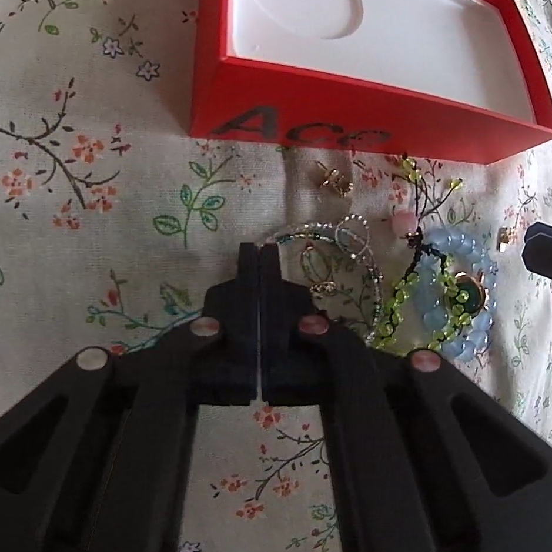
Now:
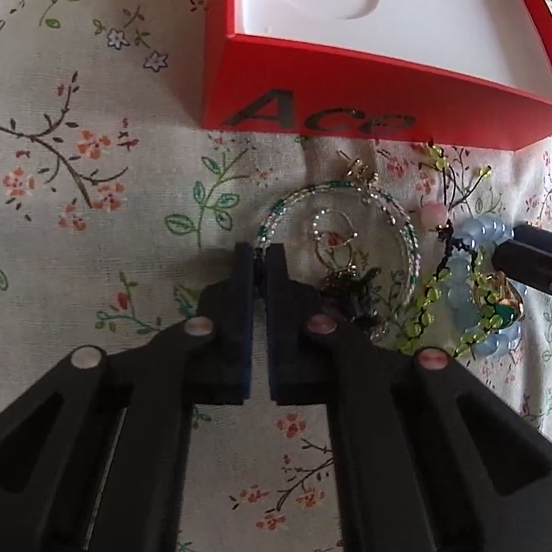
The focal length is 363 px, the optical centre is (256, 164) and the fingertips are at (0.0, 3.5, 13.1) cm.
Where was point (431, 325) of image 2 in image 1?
[401, 325]
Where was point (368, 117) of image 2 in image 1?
[346, 132]
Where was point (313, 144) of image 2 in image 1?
[292, 153]
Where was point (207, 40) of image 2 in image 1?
[197, 53]
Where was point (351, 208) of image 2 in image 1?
[326, 216]
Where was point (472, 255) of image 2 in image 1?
[441, 259]
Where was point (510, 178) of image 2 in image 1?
[486, 188]
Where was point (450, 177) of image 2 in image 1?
[421, 189]
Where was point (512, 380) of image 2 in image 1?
[481, 382]
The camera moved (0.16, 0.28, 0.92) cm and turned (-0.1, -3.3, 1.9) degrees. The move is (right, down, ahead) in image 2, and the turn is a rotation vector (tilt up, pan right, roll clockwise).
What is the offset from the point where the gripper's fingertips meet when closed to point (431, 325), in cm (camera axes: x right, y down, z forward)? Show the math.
Match in image 1: (401, 325)
Lens distortion: too large to triangulate
Estimated depth: about 12.3 cm
Right of the camera: about 7.0 cm
Down from the camera: about 6.5 cm
From the fingertips = (right, down, depth) - fingertips = (7.0, 6.5, 12.3) - (0.0, 3.5, 13.1) = (7.0, 3.0, -0.8) cm
If I closed now, would that point be between the fingertips? no
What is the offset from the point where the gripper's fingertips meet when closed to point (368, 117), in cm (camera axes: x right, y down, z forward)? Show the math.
Match in image 1: (346, 132)
Lens distortion: too large to triangulate
Estimated depth: about 12.4 cm
Right of the camera: about 4.0 cm
Down from the camera: about -1.7 cm
From the fingertips = (right, down, depth) - fingertips = (4.0, -1.7, 12.4) - (0.0, 3.5, 13.1) = (4.0, -5.2, -0.7) cm
If I closed now, would that point be between the fingertips? no
